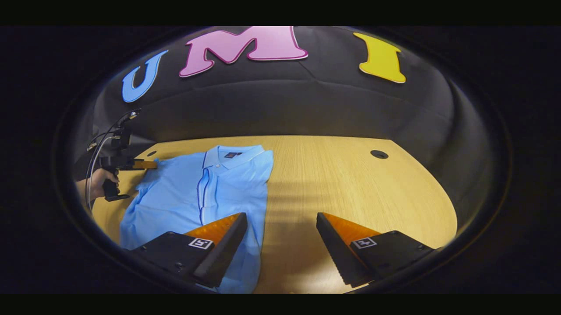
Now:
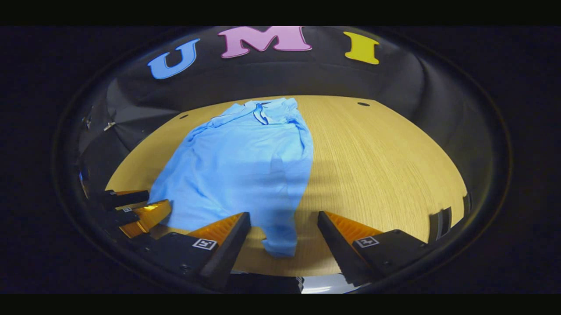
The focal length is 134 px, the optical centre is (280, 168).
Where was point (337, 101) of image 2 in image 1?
[341, 152]
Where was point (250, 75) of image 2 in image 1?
[218, 103]
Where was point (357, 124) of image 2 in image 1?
hidden
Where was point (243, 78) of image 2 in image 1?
[210, 108]
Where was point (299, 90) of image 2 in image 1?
[286, 128]
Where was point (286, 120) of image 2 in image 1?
hidden
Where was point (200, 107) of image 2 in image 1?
[172, 140]
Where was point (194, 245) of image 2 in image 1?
on the gripper
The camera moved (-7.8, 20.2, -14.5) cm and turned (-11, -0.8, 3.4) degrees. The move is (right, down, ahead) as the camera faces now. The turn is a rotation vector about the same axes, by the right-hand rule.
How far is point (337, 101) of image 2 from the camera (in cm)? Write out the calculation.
In image 1: (341, 152)
Lens distortion: too large to triangulate
Estimated depth ≈ 45.9 cm
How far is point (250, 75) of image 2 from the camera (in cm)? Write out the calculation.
In image 1: (218, 103)
Lens distortion: too large to triangulate
Estimated depth ≈ 44.9 cm
